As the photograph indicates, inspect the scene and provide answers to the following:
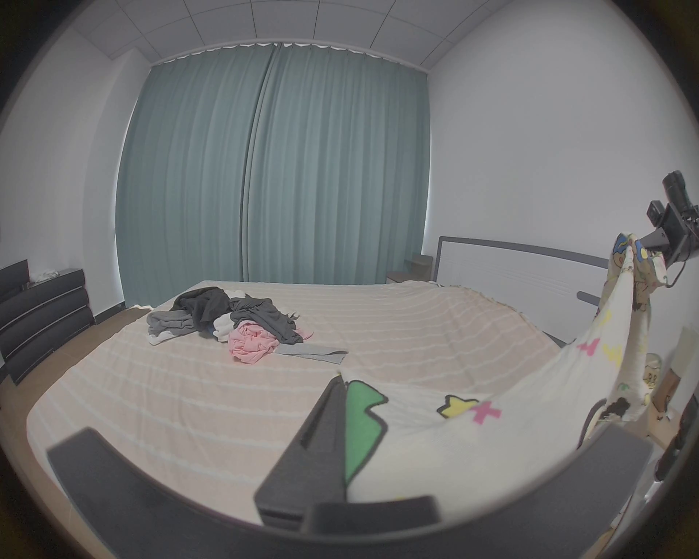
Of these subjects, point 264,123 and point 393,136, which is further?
point 393,136

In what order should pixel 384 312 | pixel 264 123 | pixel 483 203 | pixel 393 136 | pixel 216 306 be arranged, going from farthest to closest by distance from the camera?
1. pixel 393 136
2. pixel 264 123
3. pixel 483 203
4. pixel 384 312
5. pixel 216 306

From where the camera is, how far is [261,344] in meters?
0.542

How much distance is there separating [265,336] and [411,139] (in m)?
2.122

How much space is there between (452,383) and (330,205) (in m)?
1.555

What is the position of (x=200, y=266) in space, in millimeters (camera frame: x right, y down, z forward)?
(-1376, -116, 1465)

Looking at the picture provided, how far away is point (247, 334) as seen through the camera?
0.542m

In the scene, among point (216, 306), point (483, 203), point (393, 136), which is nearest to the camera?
point (216, 306)

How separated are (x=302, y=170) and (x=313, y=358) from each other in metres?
1.525

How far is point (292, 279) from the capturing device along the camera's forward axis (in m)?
1.671

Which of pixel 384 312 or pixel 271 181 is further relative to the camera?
pixel 271 181

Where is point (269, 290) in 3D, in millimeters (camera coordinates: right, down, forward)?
(-517, 75, 1175)

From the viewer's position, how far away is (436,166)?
159.8 centimetres

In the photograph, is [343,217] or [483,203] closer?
[483,203]

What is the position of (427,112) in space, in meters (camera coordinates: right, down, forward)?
(0.876, -1.850, 1.553)

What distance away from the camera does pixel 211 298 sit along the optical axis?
0.617 m

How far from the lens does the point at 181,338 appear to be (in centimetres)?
54.0

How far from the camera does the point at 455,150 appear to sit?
1.312m

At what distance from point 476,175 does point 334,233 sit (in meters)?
1.253

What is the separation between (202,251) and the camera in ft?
4.700

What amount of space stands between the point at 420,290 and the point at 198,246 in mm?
1885

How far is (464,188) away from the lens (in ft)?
4.192

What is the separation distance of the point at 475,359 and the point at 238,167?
2.031m
